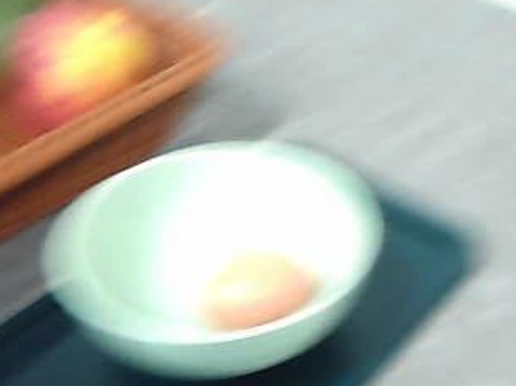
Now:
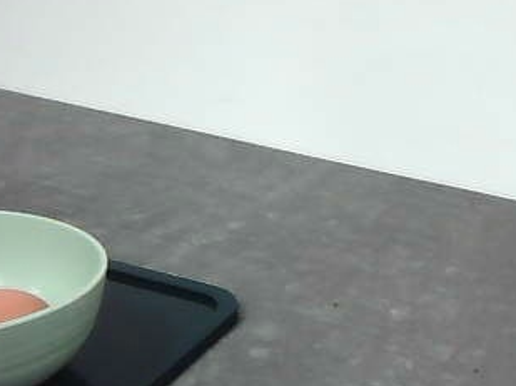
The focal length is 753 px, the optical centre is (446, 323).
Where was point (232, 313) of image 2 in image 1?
[467, 265]
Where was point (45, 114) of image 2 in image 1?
out of view
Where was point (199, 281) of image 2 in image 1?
[438, 211]
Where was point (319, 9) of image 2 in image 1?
out of view
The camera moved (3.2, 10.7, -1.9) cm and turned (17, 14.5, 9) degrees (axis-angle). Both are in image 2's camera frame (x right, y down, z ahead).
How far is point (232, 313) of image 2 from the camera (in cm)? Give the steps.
Same point in image 1: (467, 265)
Lens distortion: small
Corrected for the turn = (467, 265) rotated by (-17, -14.5, -9) degrees = (280, 506)
Shift in y = 506 - 313 = 193 px
Pixels from centre = 506 - 323 = 183 px
Depth = (focal length * move down - pixels from centre * move ahead) / shift = (753 * 10.7 - 183 * (-1.9)) / 193 = (8057.1 - (-347.7)) / 193 = 8404.8 / 193 = 43.5 cm
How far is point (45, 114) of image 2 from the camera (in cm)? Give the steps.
Same point in image 1: out of view, so can't triangulate
Estimated depth ~ 73.7 cm
